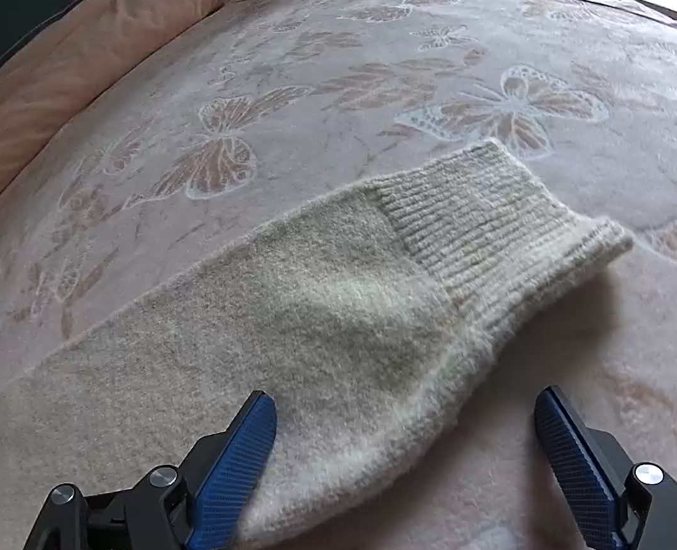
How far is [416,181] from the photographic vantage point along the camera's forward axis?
160mm

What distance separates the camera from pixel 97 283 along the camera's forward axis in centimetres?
22.1

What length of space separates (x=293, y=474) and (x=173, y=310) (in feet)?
0.34

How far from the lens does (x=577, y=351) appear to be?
109 mm

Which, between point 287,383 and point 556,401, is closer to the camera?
point 556,401

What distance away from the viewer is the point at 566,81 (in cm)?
20.7

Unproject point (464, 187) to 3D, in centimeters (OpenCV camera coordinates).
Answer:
(5.0, -3.6, 15.2)

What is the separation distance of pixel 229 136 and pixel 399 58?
0.15 metres

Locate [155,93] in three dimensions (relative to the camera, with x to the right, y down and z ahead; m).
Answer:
(-0.269, -0.255, 0.472)

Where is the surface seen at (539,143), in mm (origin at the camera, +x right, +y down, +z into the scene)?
(100, -69, 174)

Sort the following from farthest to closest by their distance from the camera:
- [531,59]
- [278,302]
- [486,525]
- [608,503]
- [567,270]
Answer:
1. [531,59]
2. [278,302]
3. [567,270]
4. [486,525]
5. [608,503]

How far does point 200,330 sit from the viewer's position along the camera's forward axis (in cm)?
16.1

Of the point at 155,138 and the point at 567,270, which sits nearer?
the point at 567,270

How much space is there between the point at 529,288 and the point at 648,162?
119 mm

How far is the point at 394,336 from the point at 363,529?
6.2 cm

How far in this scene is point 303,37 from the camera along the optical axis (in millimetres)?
400

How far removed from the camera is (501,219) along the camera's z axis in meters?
0.14

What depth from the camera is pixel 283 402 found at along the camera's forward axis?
125 millimetres

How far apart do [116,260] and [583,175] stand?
0.27 m

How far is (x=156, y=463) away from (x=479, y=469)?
12.0 centimetres

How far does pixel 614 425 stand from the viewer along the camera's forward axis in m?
0.09

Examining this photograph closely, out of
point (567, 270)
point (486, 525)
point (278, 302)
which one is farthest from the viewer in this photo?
point (278, 302)
